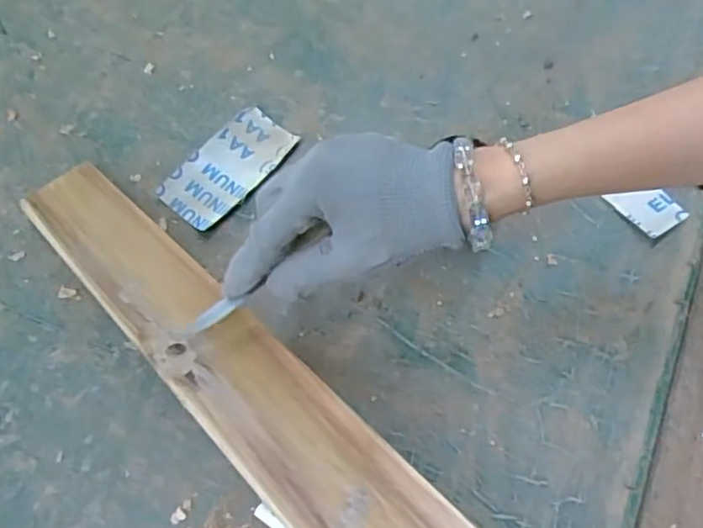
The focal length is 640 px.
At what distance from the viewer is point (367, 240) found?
1.002ft

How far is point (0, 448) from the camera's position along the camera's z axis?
1.357 ft

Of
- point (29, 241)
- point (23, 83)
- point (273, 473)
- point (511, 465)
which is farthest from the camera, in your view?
point (23, 83)

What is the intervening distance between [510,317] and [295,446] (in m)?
0.194

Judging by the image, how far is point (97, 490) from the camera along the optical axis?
403mm

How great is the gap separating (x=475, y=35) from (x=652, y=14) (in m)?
0.140

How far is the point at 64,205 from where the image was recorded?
44.1 centimetres

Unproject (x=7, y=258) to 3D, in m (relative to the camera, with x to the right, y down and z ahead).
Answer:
(-0.247, -0.004, 0.458)

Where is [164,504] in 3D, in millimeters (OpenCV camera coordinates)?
(-117, 150, 398)

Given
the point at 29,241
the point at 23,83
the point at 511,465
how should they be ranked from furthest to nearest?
the point at 23,83 > the point at 29,241 > the point at 511,465

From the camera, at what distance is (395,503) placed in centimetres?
27.6

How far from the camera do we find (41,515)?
39.9cm

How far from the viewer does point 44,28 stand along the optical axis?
529 mm

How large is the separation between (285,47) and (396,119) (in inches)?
4.37

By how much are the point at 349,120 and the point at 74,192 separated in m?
0.206

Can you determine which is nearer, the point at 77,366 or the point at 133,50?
the point at 77,366

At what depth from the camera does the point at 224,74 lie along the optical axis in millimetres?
509

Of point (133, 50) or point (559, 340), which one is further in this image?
point (133, 50)

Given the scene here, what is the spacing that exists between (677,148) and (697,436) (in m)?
0.198

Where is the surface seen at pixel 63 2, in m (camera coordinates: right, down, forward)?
(-0.242, -0.219, 0.536)

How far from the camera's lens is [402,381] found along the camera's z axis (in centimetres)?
42.1

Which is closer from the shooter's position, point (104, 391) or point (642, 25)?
point (104, 391)

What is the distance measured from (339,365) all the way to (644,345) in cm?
19.6
